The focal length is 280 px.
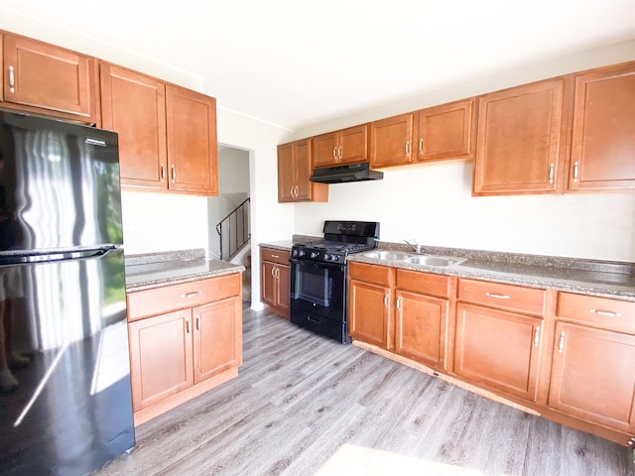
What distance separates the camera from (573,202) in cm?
214

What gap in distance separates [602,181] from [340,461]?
2362mm

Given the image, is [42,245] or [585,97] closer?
[42,245]

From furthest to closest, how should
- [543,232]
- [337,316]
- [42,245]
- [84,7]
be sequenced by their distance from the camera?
[337,316] → [543,232] → [84,7] → [42,245]

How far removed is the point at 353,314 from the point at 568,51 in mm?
2731

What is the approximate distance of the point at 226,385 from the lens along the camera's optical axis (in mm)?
2213

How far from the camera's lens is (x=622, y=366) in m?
1.59

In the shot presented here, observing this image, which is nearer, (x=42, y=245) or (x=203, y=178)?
(x=42, y=245)

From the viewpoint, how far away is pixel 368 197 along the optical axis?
3381 millimetres

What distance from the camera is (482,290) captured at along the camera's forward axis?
203 centimetres

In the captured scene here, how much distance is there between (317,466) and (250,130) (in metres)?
3.41

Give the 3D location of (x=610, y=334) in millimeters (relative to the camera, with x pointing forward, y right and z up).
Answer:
(1614, 1697, -560)

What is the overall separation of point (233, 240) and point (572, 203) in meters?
5.43

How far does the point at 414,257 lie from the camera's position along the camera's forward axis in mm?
2834

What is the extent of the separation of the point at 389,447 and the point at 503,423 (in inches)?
32.0

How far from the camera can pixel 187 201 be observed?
8.29 feet

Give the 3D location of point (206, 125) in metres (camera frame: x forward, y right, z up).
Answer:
(2.28, -0.90, 0.92)

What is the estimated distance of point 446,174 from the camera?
275 cm

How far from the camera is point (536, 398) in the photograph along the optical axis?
1865 mm

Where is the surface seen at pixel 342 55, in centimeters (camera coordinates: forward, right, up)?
(212, 19, 139)

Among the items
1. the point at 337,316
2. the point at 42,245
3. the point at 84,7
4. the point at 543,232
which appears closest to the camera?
the point at 42,245

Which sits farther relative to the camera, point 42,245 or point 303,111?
point 303,111

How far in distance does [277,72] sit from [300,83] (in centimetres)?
28
